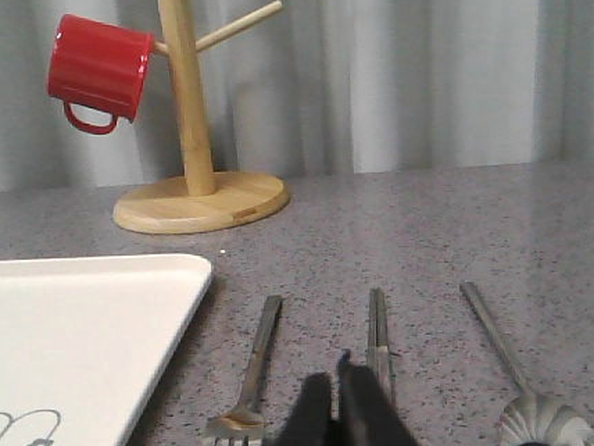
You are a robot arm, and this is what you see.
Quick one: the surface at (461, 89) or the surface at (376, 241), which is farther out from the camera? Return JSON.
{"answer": "surface at (461, 89)"}

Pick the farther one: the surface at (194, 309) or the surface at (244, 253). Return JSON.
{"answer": "surface at (244, 253)"}

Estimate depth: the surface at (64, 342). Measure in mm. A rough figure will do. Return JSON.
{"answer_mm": 380}

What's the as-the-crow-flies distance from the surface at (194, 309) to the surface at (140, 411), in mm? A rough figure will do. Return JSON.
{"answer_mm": 98}

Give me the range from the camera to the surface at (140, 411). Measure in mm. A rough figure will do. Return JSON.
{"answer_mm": 291}

